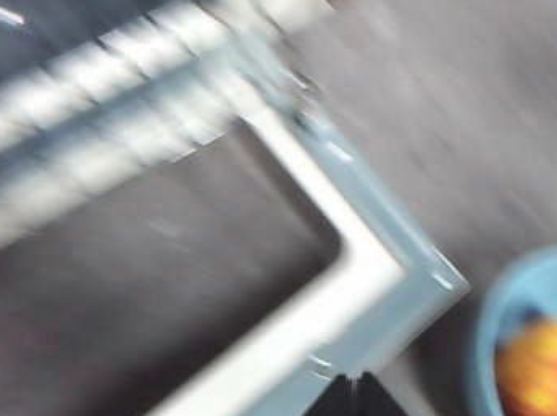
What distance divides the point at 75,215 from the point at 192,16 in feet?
0.345

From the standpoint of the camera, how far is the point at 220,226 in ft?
1.198

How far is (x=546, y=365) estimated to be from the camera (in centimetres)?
31.3

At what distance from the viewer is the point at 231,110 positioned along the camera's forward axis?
39.1 centimetres

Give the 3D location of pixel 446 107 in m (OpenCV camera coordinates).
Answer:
(0.101, -0.061, 0.435)

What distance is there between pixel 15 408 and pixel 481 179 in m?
0.269

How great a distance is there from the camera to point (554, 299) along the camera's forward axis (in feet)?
1.210

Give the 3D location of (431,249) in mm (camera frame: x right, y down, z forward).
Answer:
(74, 20, 346)

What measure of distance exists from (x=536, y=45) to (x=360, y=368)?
0.916 ft

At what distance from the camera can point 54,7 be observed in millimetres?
353

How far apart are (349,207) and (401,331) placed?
64mm

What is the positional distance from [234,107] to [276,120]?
2.3cm

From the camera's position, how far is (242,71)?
15.33 inches

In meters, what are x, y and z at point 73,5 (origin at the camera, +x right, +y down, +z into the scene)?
(-0.094, -0.094, 0.356)

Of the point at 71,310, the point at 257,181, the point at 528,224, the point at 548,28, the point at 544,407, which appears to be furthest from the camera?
the point at 548,28

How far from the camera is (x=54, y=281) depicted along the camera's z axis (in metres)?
0.334

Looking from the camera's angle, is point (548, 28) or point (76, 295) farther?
point (548, 28)

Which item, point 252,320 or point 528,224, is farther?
point 528,224

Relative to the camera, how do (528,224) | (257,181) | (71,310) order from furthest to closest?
1. (528,224)
2. (257,181)
3. (71,310)

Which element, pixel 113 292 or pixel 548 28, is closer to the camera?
pixel 113 292

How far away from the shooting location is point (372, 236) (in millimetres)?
340

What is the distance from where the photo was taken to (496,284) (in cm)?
39.6
